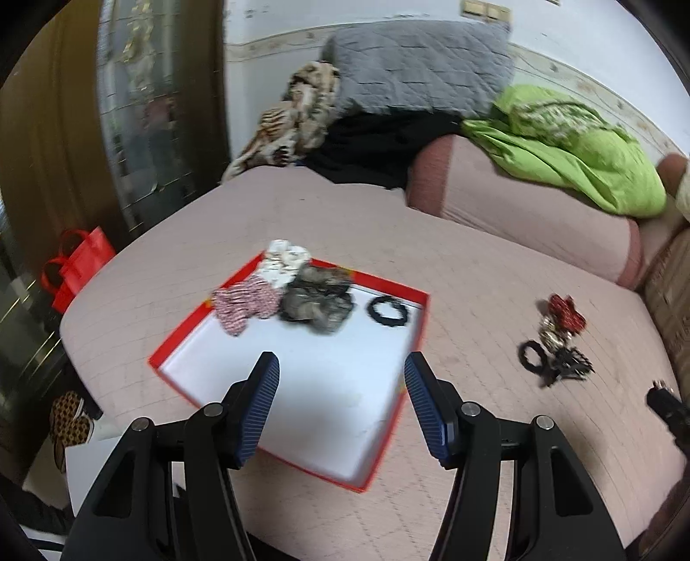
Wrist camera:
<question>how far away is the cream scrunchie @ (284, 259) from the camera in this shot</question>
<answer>~37.7 cm</answer>
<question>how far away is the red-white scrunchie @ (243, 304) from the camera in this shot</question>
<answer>~31.1 cm</answer>
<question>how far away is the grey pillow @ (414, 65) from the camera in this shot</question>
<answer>~54.4 cm</answer>
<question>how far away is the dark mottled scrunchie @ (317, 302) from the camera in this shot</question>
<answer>~29.3 cm</answer>
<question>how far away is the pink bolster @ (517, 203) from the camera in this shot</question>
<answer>~54.3 cm</answer>
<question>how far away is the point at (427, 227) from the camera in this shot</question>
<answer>~57.2 cm</answer>
